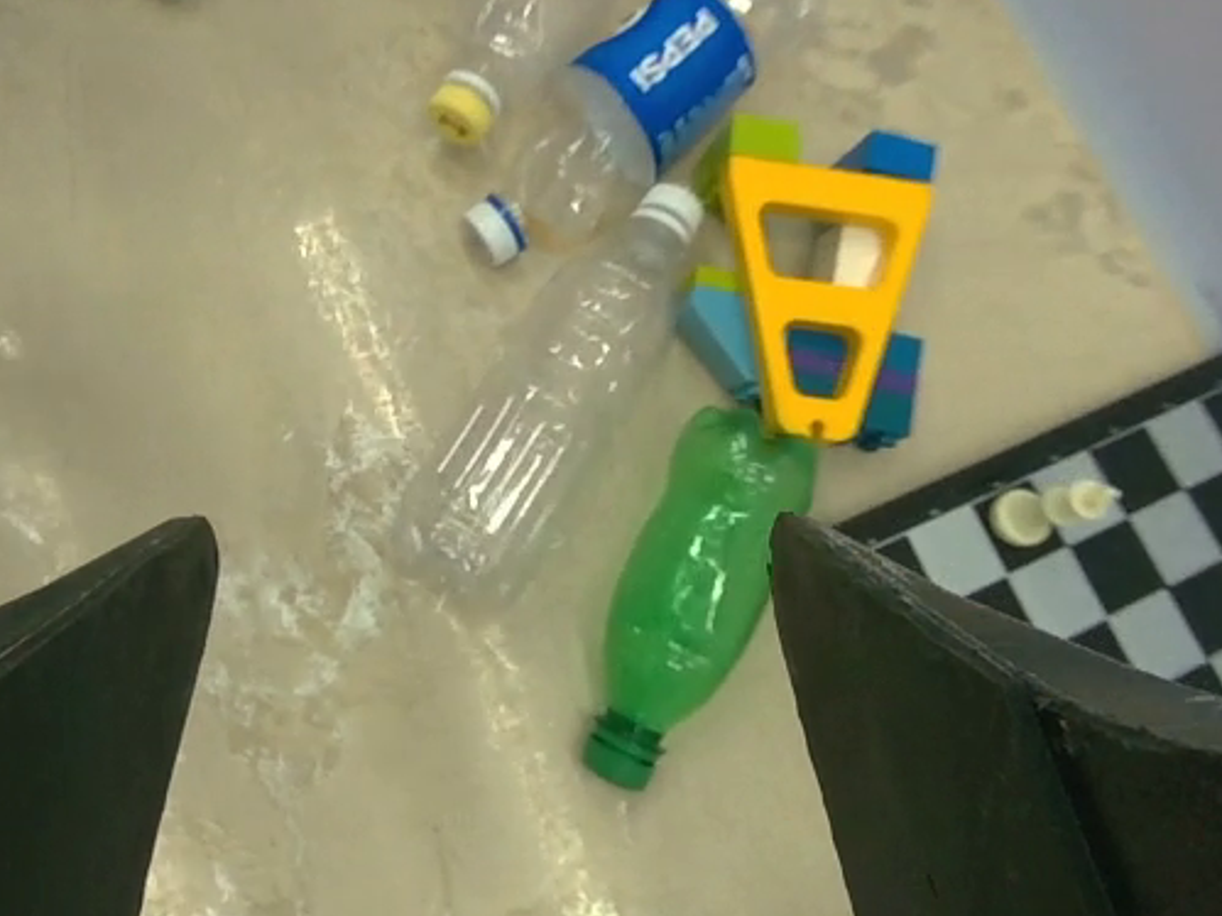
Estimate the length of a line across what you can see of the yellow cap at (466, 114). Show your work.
Physical size ≈ 2.8 cm
Edges: (439, 91), (485, 131)
Apparent size = √((485 - 439)² + (131 - 91)²) = 61 px
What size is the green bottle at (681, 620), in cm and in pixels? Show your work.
Physical size ≈ 15.6 cm
Edges: (613, 783), (762, 429)
Apparent size = √((762 - 613)² + (783 - 429)²) = 384 px
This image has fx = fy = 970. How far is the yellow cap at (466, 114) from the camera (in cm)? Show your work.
Depth = focal length × physical size / apparent size = 970 × 2.8 / 61 = 44.5 cm
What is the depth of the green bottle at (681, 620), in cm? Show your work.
Depth = focal length × physical size / apparent size = 970 × 15.6 / 384 = 39.4 cm
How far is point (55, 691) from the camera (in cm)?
9.7
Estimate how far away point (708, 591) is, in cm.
38.5
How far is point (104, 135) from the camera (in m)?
0.466
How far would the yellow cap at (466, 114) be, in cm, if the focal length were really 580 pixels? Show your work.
Depth = focal length × physical size / apparent size = 580 × 2.8 / 61 = 26.6 cm
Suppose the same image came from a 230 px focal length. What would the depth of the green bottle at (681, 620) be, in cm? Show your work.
Depth = focal length × physical size / apparent size = 230 × 15.6 / 384 = 9.3 cm
